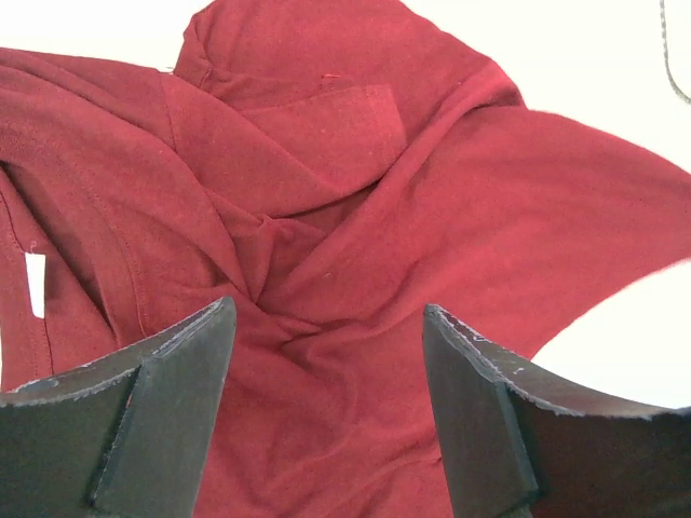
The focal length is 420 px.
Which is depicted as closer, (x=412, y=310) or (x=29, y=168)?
(x=29, y=168)

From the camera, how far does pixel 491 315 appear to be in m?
0.344

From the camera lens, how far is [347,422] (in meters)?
0.309

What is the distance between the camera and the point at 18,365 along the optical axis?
221mm

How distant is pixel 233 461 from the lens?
10.86 inches

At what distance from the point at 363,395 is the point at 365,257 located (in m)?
0.103

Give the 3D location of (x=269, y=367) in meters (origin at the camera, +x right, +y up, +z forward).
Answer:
(-0.050, -0.071, 0.285)

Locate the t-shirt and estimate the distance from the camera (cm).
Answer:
[356,216], 31.1 cm

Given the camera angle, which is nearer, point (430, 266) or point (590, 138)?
point (430, 266)

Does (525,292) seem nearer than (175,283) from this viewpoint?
No

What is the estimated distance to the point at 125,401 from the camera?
7.7 cm

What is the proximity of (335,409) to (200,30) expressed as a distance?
276mm

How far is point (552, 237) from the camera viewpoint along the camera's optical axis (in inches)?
14.82

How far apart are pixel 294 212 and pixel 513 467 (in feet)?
0.784

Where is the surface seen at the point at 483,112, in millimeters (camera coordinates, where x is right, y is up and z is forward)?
(119, 128, 361)

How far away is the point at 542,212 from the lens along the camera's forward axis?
374 mm

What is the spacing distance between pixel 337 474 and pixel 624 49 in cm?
51.9

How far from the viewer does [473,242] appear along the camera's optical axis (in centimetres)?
34.5
